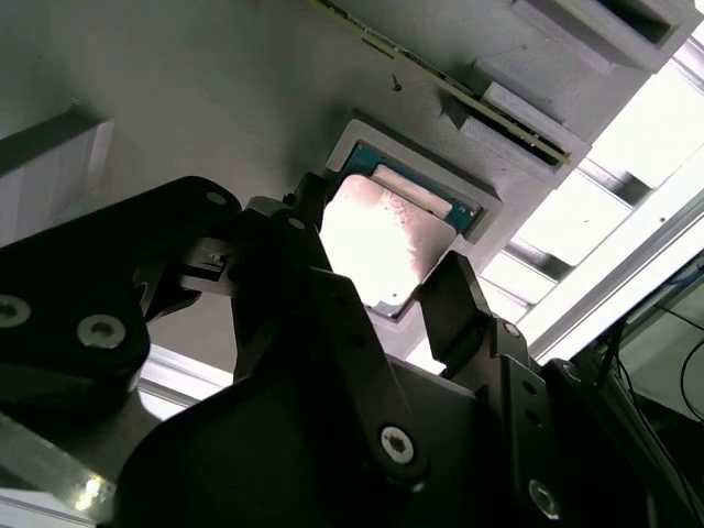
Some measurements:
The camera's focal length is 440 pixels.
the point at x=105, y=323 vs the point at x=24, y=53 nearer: point at x=105, y=323
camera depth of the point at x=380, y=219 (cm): 14.4
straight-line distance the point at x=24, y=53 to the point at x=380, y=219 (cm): 12.1
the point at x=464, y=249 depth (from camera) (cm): 16.4
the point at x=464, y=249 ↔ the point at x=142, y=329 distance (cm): 12.2
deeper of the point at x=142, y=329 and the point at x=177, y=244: point at x=177, y=244
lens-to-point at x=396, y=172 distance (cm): 13.7
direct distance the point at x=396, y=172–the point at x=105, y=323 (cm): 9.5
